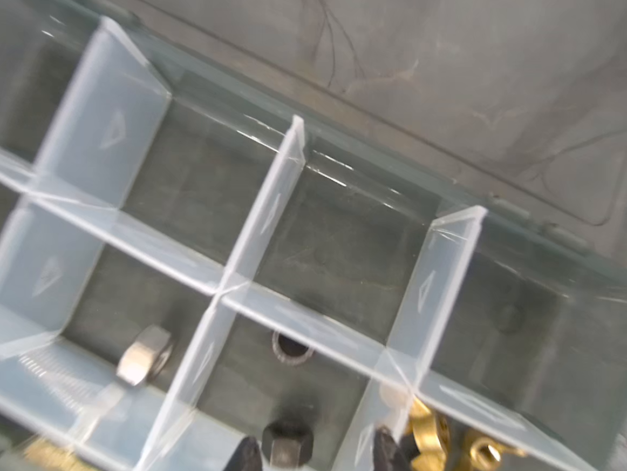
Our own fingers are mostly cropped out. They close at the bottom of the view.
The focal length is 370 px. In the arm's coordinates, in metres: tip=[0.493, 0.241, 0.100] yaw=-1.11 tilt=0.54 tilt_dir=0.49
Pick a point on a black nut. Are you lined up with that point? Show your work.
Black nut: at (287, 443)
Where the gripper would land: (319, 383)
Gap right in the picture ≈ -0.014 m
Gap up in the picture ≈ -0.020 m
Picture right, in the arm's axes = (cos(yaw), sin(yaw)) = (cos(-1.11), sin(-1.11)) = (0.445, -0.896)
Picture up, in the arm's axes = (-sin(yaw), cos(yaw)) = (0.896, 0.445)
Move = gap right × picture right + gap up × picture up = -0.014 × (0.445, -0.896) + (-0.020) × (0.896, 0.445) = (-0.024, 0.004) m
Goal = tip + move = (0.493, 0.241) + (-0.024, 0.004) = (0.469, 0.245) m
Length of the move = √((-0.024)² + 0.004²) = 0.024 m
Lined up (within 0.02 m)? 0.024 ≥ 0.02, so no
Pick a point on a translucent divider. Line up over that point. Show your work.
Translucent divider: at (433, 286)
Where the gripper would land: (319, 383)
Gap right in the picture ≈ 0.042 m
Gap up in the picture ≈ 0.044 m
Picture right, in the arm's axes = (cos(yaw), sin(yaw)) = (cos(-1.11), sin(-1.11)) = (0.445, -0.896)
Picture up, in the arm's axes = (-sin(yaw), cos(yaw)) = (0.896, 0.445)
Move = gap right × picture right + gap up × picture up = 0.042 × (0.445, -0.896) + 0.044 × (0.896, 0.445) = (0.058, -0.018) m
Goal = tip + move = (0.493, 0.241) + (0.058, -0.018) = (0.551, 0.223) m
Length of the move = √(0.058² + (-0.018)²) = 0.061 m
Already lined up (within 0.02 m)? 0.061 ≥ 0.02, so no
